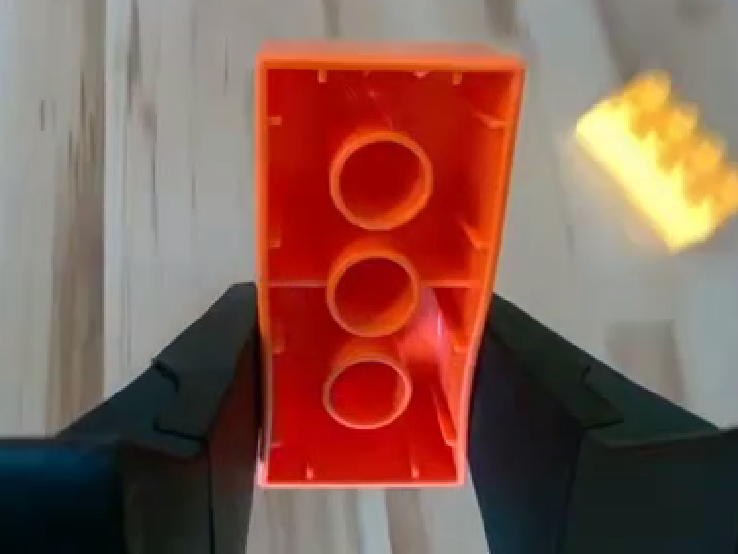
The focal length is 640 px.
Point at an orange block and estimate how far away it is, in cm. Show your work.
Location: (384, 116)
Opposite edges: (259, 265), (494, 265)
Apparent span = 494 − 259 = 235 px
Real span ≈ 3.1 cm
Depth = focal length × real span / apparent span = 640 × 3.1 / 235 = 8.4 cm
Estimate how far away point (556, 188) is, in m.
0.248
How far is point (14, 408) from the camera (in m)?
0.188
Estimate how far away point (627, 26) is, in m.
0.284
